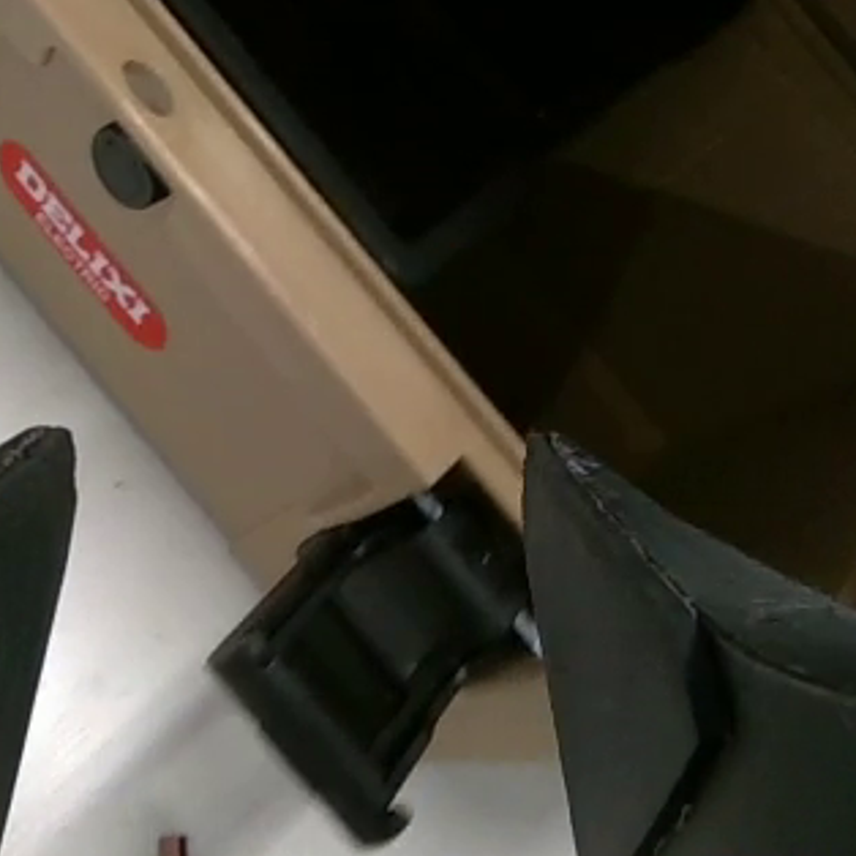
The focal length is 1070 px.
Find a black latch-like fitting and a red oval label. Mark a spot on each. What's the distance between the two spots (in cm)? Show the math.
Black latch-like fitting: pixel (402, 603), depth ≈ 23.5 cm
Red oval label: pixel (64, 227), depth ≈ 30.1 cm
Offset in the image plane ≈ 12.7 cm
Depth offset = 30.1 - 23.5 = 6.6 cm
Total distance = √(offset in the image plane² + depth offset²) = √(12.7² + 6.6²) = 14.3 cm
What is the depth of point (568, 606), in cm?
11.8
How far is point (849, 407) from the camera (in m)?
0.358
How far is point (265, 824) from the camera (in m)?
0.352
